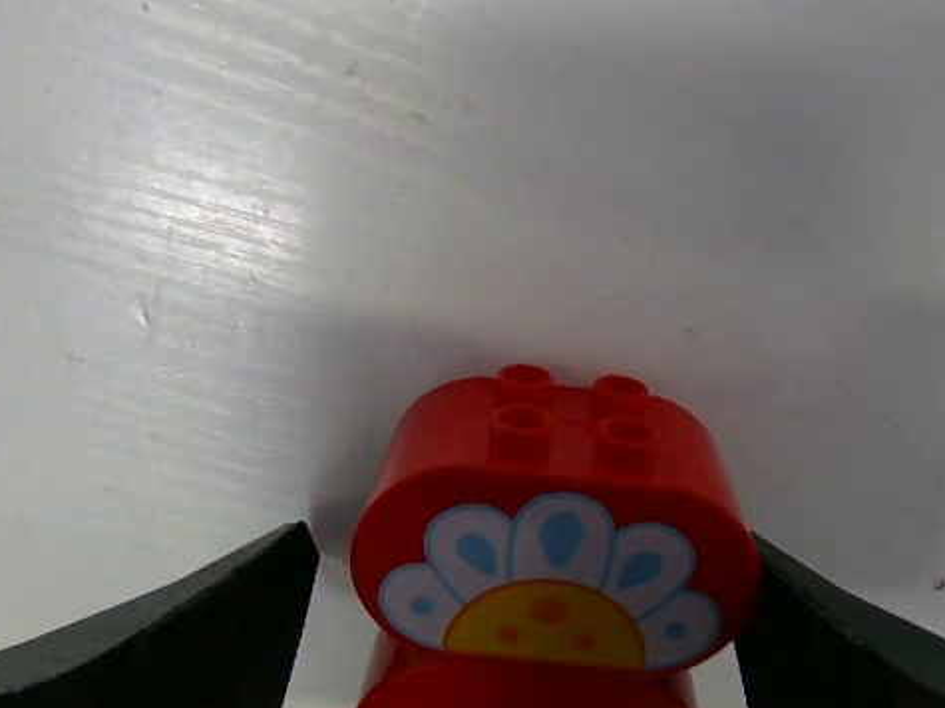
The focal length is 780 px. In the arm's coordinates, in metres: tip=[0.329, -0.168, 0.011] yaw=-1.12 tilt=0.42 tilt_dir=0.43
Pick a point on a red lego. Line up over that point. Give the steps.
Red lego: at (556, 553)
Spot straight below the gripper: (515, 541)
Error right in the picture ≈ 0.007 m
Error up in the picture ≈ 0.019 m
Picture right, in the arm's axes = (cos(yaw), sin(yaw)) = (cos(-1.12), sin(-1.12)) = (0.436, -0.900)
Picture up, in the arm's axes = (-sin(yaw), cos(yaw)) = (0.900, 0.436)
Move = error right · picture right + error up · picture up = 0.007 · (0.436, -0.900) + 0.019 · (0.900, 0.436) = (0.020, 0.002) m
New position = tip + move = (0.329, -0.168) + (0.020, 0.002) = (0.349, -0.166) m
Length of the move = √(0.020² + 0.002²) = 0.02010 m
Lined up already (within 0.02 m)? 0.02010 ≥ 0.02, so no
